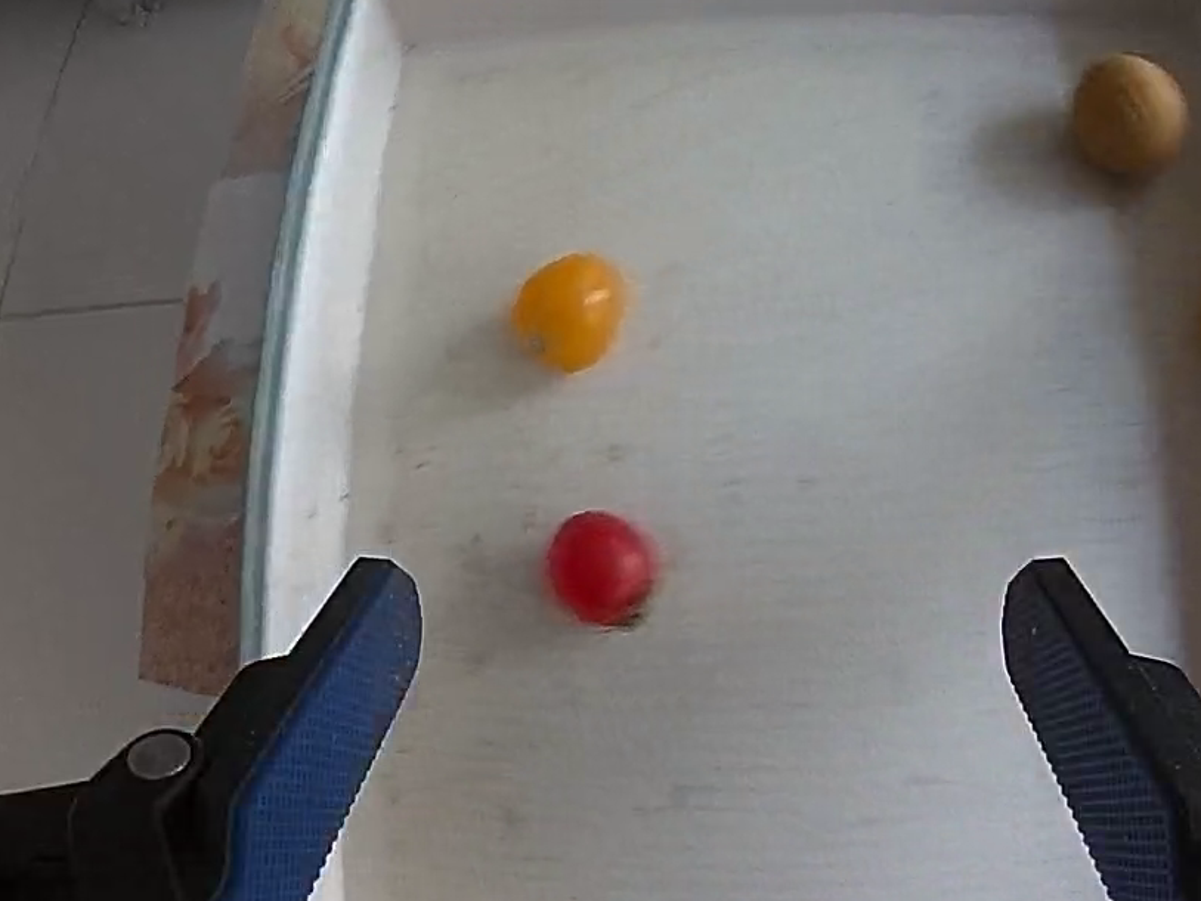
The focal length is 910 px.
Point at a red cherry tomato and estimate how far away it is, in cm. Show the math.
Position in the image: (600, 560)
Endpoints: (552, 542), (649, 595)
Span in the image = √((649 − 552)² + (595 − 542)²) = 111 px
Real span ≈ 1.9 cm
Depth = focal length × real span / span in the image = 910 × 1.9 / 111 = 15.6 cm
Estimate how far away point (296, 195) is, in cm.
16.3
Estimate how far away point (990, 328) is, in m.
0.179
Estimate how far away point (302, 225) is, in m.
0.164
